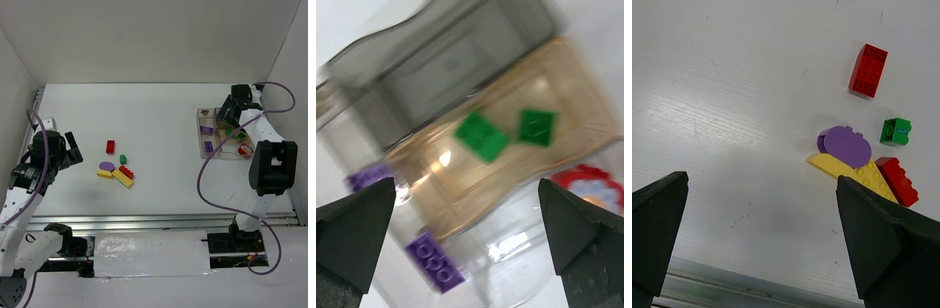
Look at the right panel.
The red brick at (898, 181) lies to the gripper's right.
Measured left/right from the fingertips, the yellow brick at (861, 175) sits 117 mm right.
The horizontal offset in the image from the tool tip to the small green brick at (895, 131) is 159 mm right.
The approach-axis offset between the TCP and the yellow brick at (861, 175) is 112 mm.
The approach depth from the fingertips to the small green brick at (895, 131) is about 153 mm.
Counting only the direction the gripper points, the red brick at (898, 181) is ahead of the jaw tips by 104 mm.
